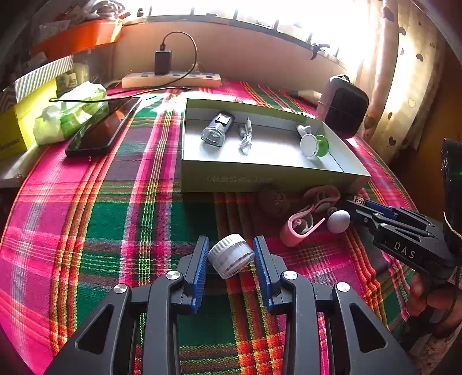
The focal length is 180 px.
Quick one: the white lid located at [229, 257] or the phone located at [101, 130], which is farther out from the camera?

the phone

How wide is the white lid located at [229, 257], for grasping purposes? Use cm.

~2.6 cm

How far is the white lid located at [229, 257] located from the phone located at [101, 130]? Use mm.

~231 mm

